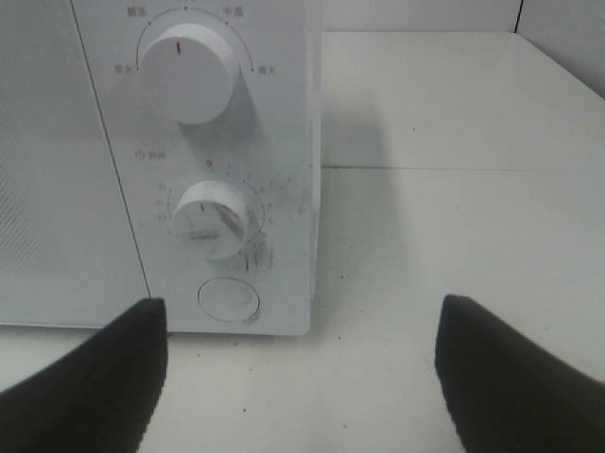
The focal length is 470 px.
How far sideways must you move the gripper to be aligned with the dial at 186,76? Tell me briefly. 4.4 centimetres left or so.
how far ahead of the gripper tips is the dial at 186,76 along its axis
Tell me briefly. Something like 9.2 centimetres.
